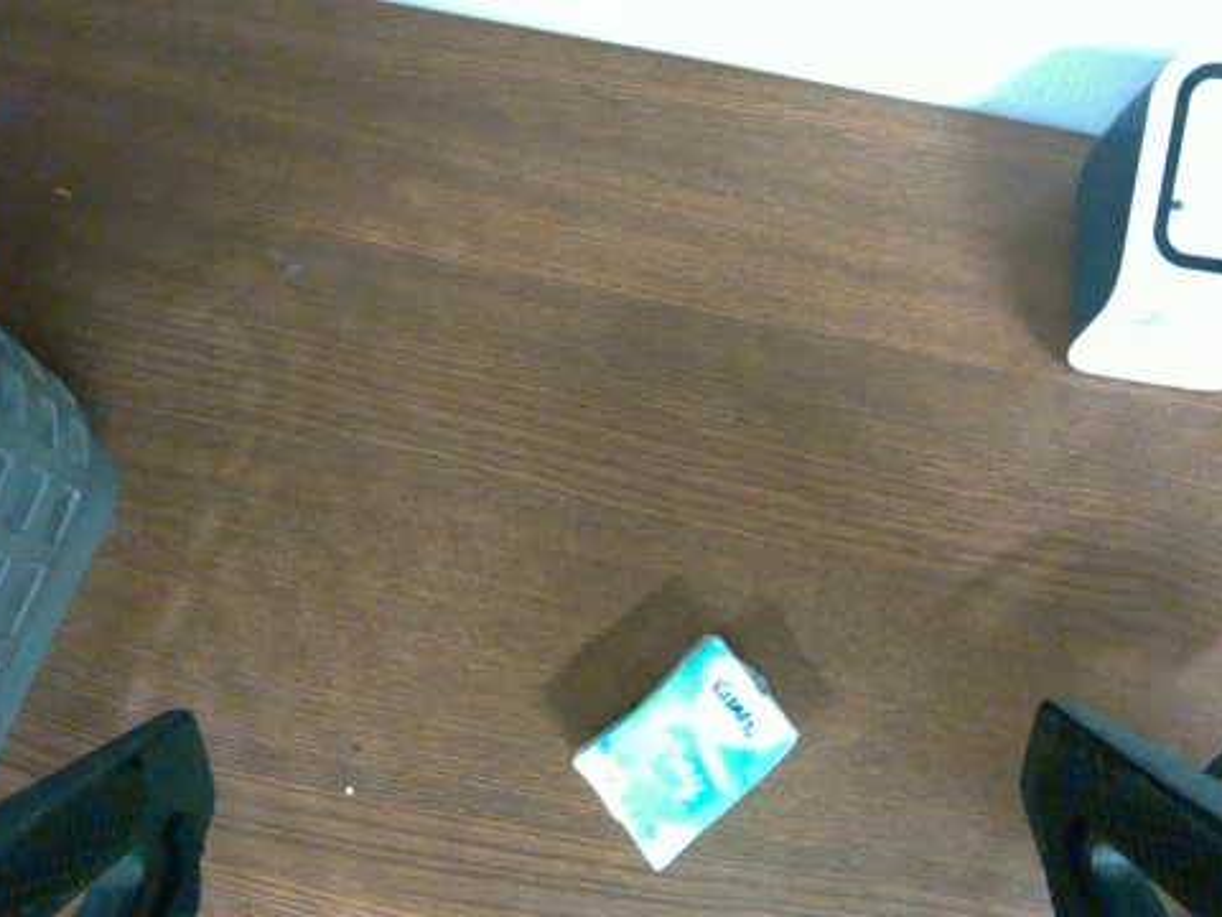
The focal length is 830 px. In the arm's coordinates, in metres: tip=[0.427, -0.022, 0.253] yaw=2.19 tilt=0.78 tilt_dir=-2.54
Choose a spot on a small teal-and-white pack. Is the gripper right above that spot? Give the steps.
Small teal-and-white pack: at (691, 750)
Where the gripper would land: (604, 742)
Error right in the image ≈ 0.033 m
Error up in the image ≈ -0.003 m
Image right, in the arm's axes = (cos(yaw), sin(yaw)) = (cos(2.19), sin(2.19)) = (-0.580, 0.814)
Image up, in the arm's axes = (-sin(yaw), cos(yaw)) = (-0.814, -0.580)
Move = error right · image right + error up · image up = 0.033 · (-0.580, 0.814) + (-0.003) · (-0.814, -0.580) = (-0.017, 0.029) m
Target = tip + move = (0.427, -0.022) + (-0.017, 0.029) = (0.410, 0.007) m
Distance to move = √((-0.017)² + 0.029²) = 0.034 m
Lined up (within 0.02 m)? 0.034 ≥ 0.02, so no
